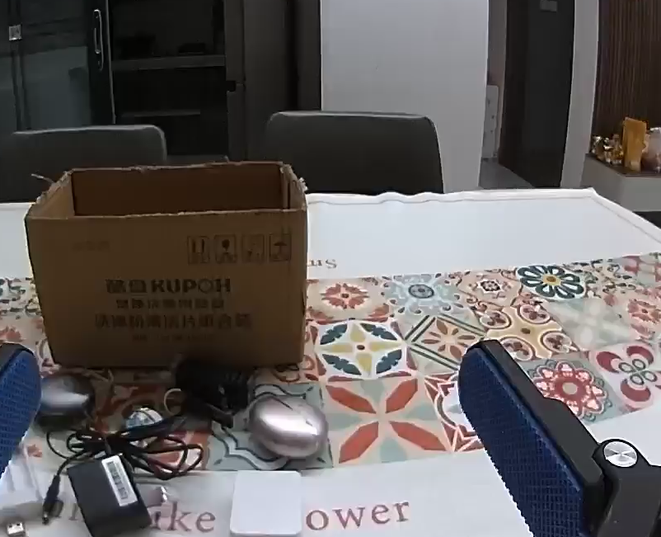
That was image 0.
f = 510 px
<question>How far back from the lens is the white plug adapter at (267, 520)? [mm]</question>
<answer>Close to 282 mm.</answer>
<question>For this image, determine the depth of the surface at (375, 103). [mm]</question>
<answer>It's roughly 1621 mm from the lens.</answer>
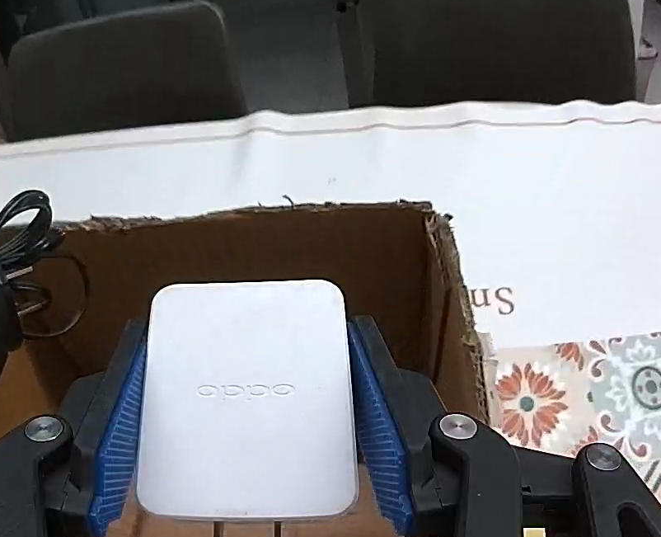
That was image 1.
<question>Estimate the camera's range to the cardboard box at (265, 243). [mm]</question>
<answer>208 mm, roughly.</answer>
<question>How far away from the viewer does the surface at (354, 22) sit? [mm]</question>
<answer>Maybe 1489 mm.</answer>
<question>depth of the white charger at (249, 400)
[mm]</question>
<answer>Depth: 98 mm.</answer>
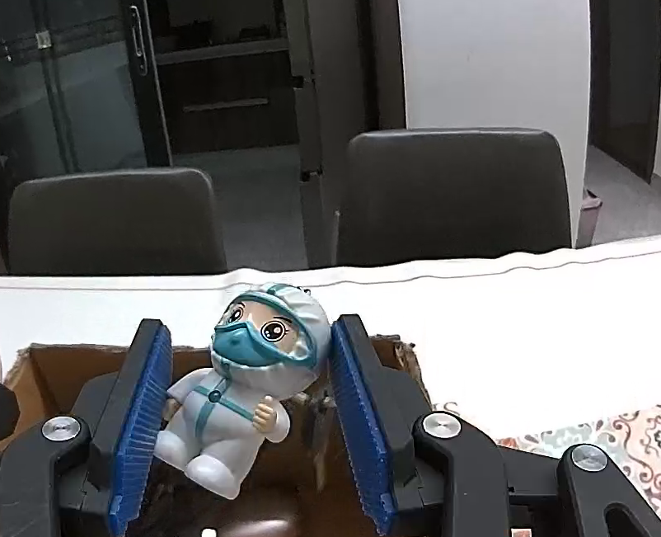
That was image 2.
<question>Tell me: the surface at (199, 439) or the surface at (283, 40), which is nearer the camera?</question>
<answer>The surface at (199, 439) is the nearer one.</answer>
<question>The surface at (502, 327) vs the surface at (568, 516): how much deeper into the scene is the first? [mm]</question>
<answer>Roughly 449 mm farther from the camera.</answer>
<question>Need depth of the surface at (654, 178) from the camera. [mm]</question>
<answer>Roughly 2520 mm.</answer>
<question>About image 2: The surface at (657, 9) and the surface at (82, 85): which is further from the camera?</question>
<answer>Probably the surface at (657, 9).</answer>
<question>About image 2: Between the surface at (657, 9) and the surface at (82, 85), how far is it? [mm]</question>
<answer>Looks like 2873 mm.</answer>
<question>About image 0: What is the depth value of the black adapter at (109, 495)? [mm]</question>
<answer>About 274 mm from the camera.</answer>
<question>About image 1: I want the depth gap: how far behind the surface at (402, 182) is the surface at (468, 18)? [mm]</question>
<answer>Close to 157 mm.</answer>
